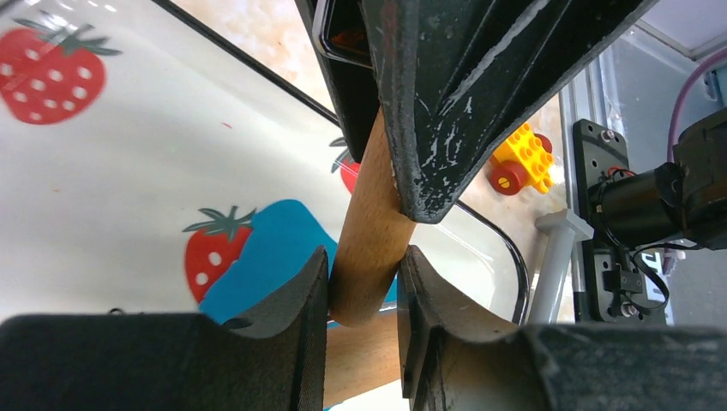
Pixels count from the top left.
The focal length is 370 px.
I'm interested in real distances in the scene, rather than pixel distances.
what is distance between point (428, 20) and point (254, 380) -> roughly 6.7 centimeters
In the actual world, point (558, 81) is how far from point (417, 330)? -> roughly 6.7 centimeters
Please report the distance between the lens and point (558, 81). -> roughly 8.5 centimeters
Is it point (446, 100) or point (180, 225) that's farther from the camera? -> point (180, 225)
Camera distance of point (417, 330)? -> roughly 8.7 centimeters
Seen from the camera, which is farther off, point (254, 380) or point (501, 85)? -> point (501, 85)
